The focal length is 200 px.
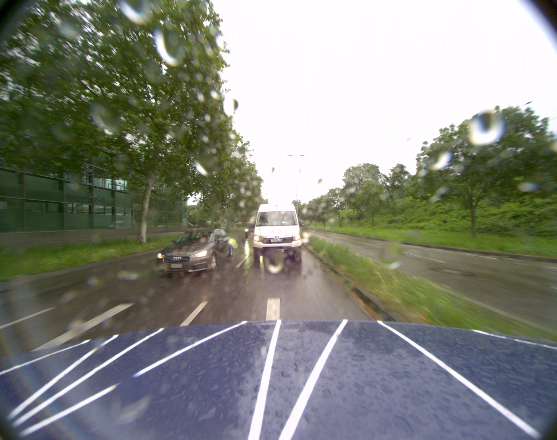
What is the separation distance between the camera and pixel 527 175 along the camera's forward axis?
1224 centimetres

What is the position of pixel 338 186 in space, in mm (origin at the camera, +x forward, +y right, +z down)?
(43985, 13359, -8025)

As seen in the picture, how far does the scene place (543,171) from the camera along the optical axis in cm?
1128

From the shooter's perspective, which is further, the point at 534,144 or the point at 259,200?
the point at 259,200

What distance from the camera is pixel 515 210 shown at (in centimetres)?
1618

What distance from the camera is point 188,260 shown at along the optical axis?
18.7ft

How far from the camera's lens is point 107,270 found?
868 centimetres

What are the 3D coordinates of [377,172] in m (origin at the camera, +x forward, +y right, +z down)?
(44.23, 22.13, -11.16)

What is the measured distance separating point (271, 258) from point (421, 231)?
68.6 ft

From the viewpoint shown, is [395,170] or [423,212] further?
[395,170]

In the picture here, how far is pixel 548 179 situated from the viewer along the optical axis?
10.2 metres

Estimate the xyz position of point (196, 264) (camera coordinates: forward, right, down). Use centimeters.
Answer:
(576, -244, 125)

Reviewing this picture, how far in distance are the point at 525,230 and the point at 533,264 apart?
8.71 meters

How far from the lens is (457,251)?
1144 centimetres

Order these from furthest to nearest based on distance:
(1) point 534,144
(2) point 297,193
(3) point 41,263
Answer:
(2) point 297,193, (1) point 534,144, (3) point 41,263

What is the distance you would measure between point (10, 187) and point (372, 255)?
2986 cm

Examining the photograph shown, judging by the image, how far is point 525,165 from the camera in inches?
423

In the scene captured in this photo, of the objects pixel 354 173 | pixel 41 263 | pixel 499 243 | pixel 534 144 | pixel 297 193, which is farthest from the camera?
pixel 354 173

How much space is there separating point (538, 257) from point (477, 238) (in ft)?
18.5

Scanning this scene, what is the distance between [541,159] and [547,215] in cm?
689

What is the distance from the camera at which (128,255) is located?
33.3ft

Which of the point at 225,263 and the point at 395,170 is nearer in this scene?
the point at 225,263

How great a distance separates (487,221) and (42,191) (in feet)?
154
